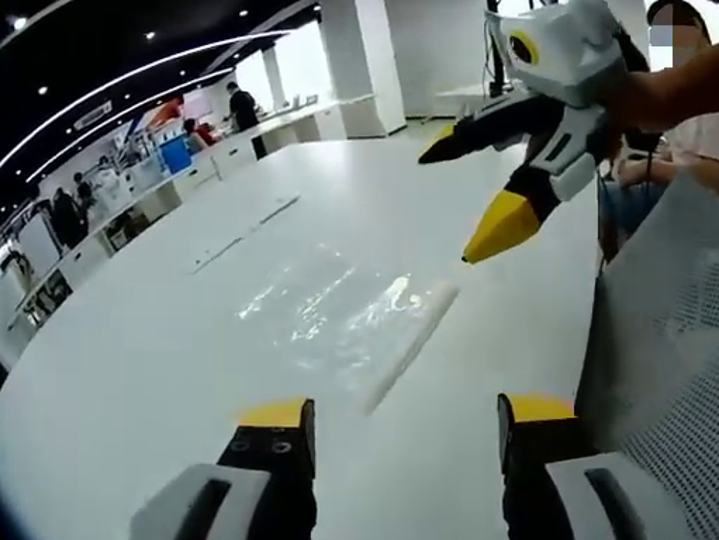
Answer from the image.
- point-to-point distance the spot at pixel (282, 352)–the spot at pixel (539, 317) (m): 0.266
- point-to-point distance the spot at pixel (456, 168)–the spot at pixel (148, 314) (m): 0.685
- point-to-point distance the spot at pixel (597, 190)–the spot at pixel (263, 177) (m): 0.930
- the spot at pixel (282, 352) z-depth (m): 0.305
- the spot at pixel (597, 190)/the spot at pixel (456, 168) farther from lens: spot at pixel (456, 168)
- camera depth of the spot at pixel (263, 177) (m): 0.924
- distance camera to the spot at pixel (148, 314) (m): 0.436
- the spot at pixel (291, 217) depth value (m): 0.581
